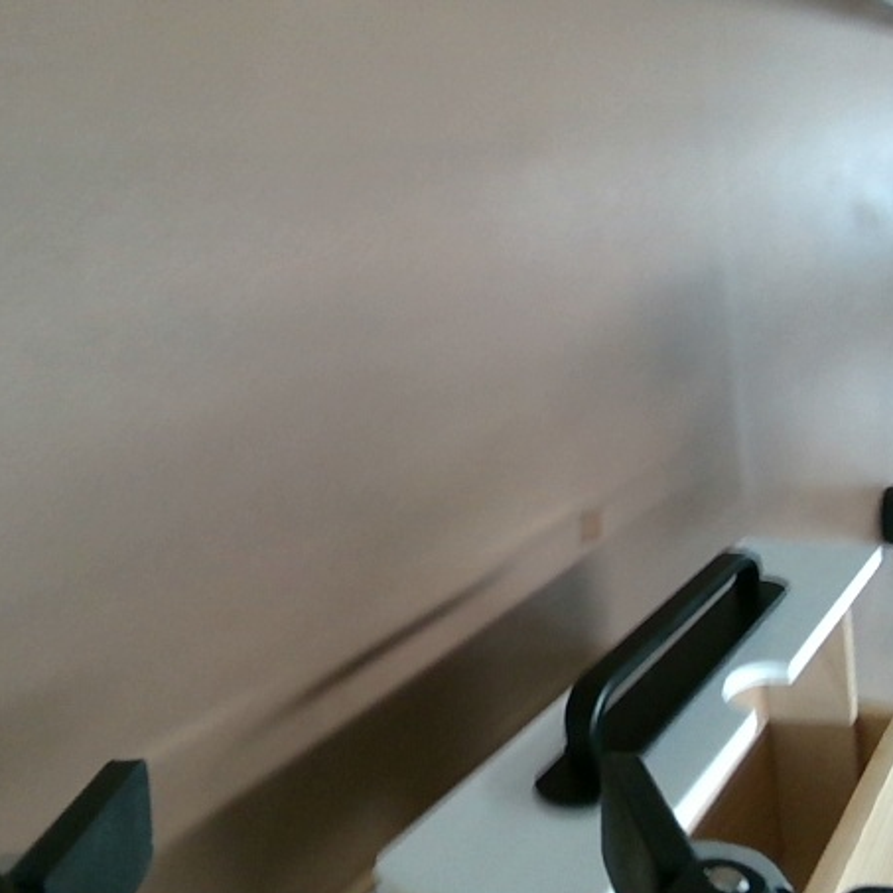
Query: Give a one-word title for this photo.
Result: Drawer
Query: Question for the scene: gripper goes 5.7 inches ahead in its facing direction — is the point at column 671, row 649 still beyond it?
Result: Yes
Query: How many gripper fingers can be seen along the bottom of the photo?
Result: Two fingers
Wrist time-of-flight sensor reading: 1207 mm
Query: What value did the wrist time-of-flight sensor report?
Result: The wrist time-of-flight sensor reported 1207 mm.
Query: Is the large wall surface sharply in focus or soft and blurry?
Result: Soft and blurry
